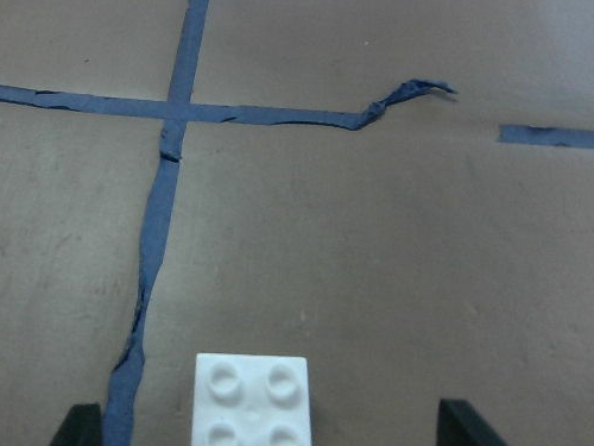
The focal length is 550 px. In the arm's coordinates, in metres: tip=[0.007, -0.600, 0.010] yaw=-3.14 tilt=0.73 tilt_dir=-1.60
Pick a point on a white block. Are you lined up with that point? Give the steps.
White block: at (251, 423)
Where the gripper would land, going straight down: (266, 415)
Gap right in the picture ≈ -0.006 m
Gap up in the picture ≈ -0.005 m
Picture right, in the arm's axes = (cos(yaw), sin(yaw)) = (cos(-3.14), sin(-3.14)) = (-1.000, -0.002)
Picture up, in the arm's axes = (-sin(yaw), cos(yaw)) = (0.002, -1.000)
Move = gap right · picture right + gap up · picture up = -0.006 · (-1.000, -0.002) + (-0.005) · (0.002, -1.000) = (0.006, 0.005) m
New position = tip + move = (0.007, -0.600) + (0.006, 0.005) = (0.013, -0.595) m
Distance to move = √(0.006² + 0.005²) = 0.008 m
Lined up (within 0.02 m)? 0.008 < 0.02, so yes
